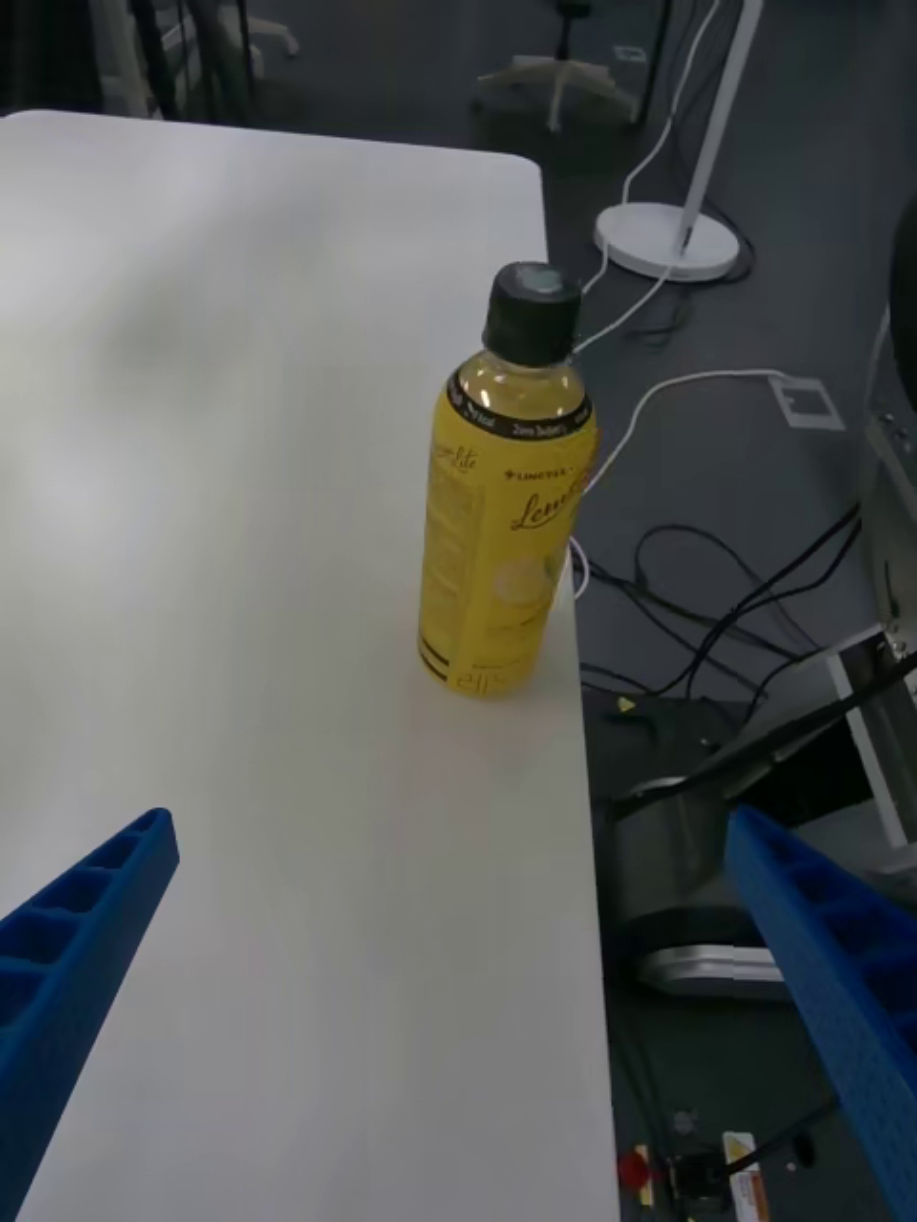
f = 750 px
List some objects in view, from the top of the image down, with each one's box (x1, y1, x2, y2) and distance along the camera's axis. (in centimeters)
1. office chair: [478, 0, 640, 132]; 294.9 cm
2. white lamp stand: [594, 0, 764, 283]; 228.7 cm
3. yellow bottle: [418, 263, 598, 697]; 26.2 cm
4. black cable: [634, 523, 820, 649]; 149.4 cm
5. black cable: [722, 1096, 841, 1180]; 68.0 cm

